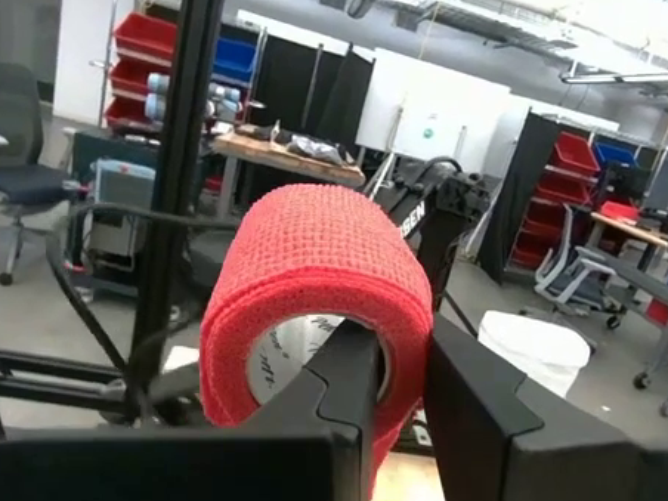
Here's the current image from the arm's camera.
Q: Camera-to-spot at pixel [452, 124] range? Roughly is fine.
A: 16 ft
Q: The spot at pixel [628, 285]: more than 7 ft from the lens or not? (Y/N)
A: Y
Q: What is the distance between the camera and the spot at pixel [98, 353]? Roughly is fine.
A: 7 ft
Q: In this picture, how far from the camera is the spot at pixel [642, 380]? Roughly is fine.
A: 10 ft
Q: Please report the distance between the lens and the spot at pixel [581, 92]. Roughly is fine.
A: 16 ft
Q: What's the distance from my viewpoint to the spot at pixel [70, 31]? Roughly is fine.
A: 15 ft
